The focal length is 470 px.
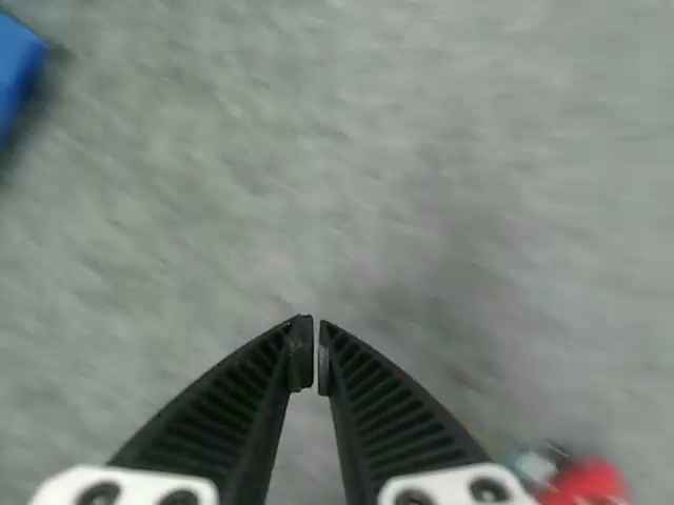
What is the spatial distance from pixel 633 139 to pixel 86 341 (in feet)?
1.032

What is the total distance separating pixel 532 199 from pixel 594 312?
84 mm

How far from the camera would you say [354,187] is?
0.230 metres

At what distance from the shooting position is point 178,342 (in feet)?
0.687

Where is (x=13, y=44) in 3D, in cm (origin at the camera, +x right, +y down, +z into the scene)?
(-11.8, -7.4, 16.7)

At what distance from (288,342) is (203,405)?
0.100 ft

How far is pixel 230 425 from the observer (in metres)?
0.091

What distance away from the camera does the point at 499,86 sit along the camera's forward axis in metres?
0.254

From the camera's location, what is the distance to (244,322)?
21.8 cm

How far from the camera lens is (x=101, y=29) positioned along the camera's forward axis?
18.8 centimetres

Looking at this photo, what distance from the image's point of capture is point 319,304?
229 millimetres

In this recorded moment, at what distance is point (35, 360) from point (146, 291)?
0.163 feet

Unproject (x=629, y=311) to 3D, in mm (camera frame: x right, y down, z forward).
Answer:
(176, 37, 298)

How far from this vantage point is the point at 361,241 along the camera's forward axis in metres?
0.234

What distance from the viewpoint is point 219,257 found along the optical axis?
0.211 metres

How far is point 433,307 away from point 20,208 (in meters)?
0.190

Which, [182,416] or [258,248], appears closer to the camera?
[182,416]

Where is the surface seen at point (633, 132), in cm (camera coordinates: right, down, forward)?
(17.4, -7.4, 28.9)

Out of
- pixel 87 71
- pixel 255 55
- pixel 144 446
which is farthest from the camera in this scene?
pixel 255 55

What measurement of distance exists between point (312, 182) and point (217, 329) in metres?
0.080

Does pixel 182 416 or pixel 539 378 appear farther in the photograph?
pixel 539 378

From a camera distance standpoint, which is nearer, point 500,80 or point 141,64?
point 141,64

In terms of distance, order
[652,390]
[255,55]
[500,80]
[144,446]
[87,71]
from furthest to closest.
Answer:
[652,390]
[500,80]
[255,55]
[87,71]
[144,446]
